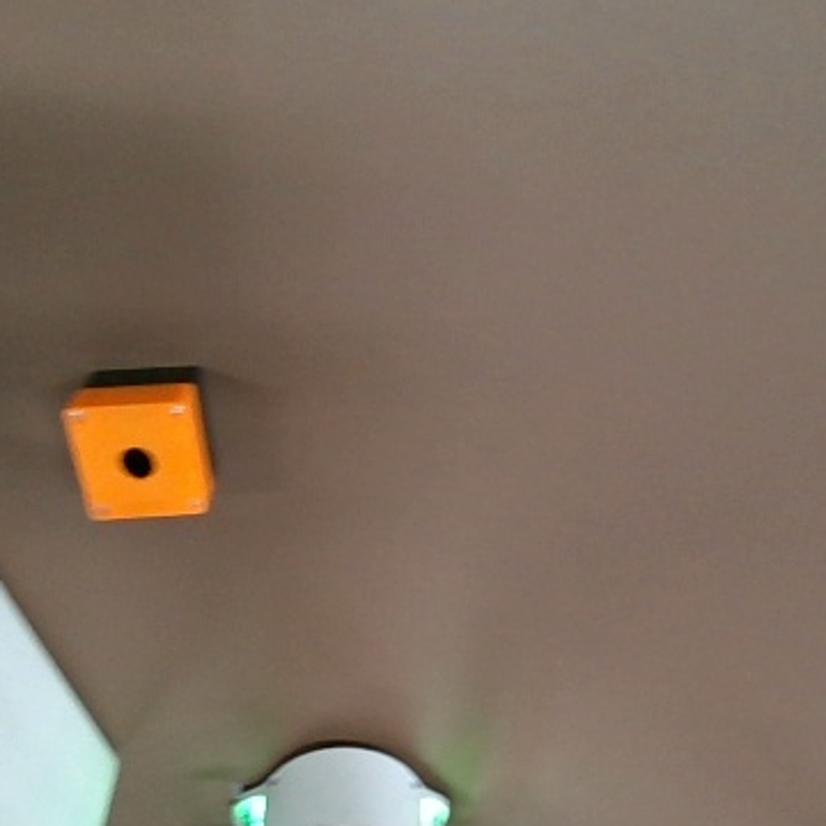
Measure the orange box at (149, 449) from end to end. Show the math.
Actual size: about 8.2 cm
Opposite edges: (72, 455), (207, 446)
Size in pixels = sqrt((207 - 72)^2 + (455 - 446)^2) = 135 px
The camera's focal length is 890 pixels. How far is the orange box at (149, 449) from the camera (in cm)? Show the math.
Distance from the camera = focal length * actual size / size in pixels = 890 * 8.2 / 135 = 54.1 cm
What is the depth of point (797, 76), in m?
0.520
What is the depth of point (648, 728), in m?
0.794
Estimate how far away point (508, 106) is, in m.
0.516
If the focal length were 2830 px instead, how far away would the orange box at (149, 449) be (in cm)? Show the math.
Distance from the camera = focal length * actual size / size in pixels = 2830 * 8.2 / 135 = 171.9 cm
